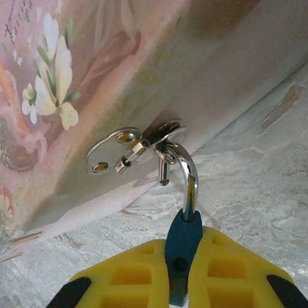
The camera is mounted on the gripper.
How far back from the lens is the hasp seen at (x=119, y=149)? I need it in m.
0.080 meters
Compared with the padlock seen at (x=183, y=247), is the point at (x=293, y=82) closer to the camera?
no
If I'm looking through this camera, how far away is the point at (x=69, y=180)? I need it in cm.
8.4 centimeters
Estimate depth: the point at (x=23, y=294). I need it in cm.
39.0 centimeters
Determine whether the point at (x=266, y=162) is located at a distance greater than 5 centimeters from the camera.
yes
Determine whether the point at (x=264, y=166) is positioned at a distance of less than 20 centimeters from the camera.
yes
